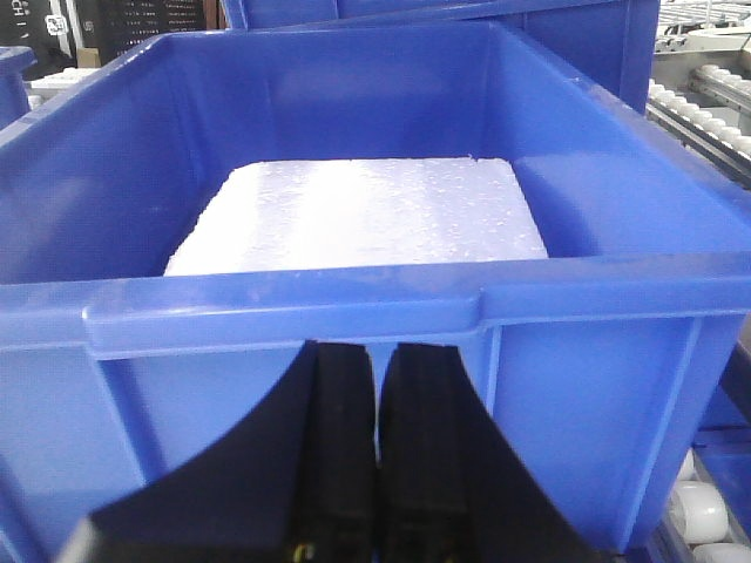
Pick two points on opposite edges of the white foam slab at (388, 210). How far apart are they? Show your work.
Physical size ≈ 24.1 cm
Opposite edges: (198, 219), (525, 204)
Size in the image = √((525 − 198)² + (219 − 204)²) = 327 px
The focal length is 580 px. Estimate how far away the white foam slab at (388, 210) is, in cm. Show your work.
Depth = focal length × physical size ÷ size in the image = 580 × 24.1 ÷ 327 = 42.7 cm
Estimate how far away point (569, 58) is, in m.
0.615
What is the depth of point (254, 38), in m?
0.593
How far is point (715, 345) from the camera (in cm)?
21.6
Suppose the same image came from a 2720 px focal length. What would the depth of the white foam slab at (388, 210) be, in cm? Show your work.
Depth = focal length × physical size ÷ size in the image = 2720 × 24.1 ÷ 327 = 200.5 cm
